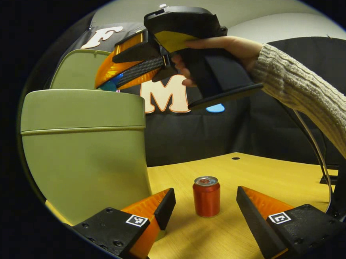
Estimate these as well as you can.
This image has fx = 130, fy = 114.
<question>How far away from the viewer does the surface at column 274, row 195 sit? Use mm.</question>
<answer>approx. 224 millimeters</answer>
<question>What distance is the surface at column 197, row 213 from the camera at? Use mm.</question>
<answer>approx. 215 millimeters</answer>
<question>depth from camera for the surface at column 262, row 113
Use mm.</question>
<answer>approx. 828 millimeters</answer>
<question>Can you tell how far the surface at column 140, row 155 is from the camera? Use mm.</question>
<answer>approx. 160 millimeters</answer>
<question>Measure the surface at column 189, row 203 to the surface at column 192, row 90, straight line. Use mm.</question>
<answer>approx. 728 millimeters</answer>
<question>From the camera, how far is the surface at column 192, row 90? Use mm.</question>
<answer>approx. 787 millimeters</answer>
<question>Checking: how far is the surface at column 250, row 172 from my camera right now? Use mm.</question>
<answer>approx. 447 millimeters</answer>
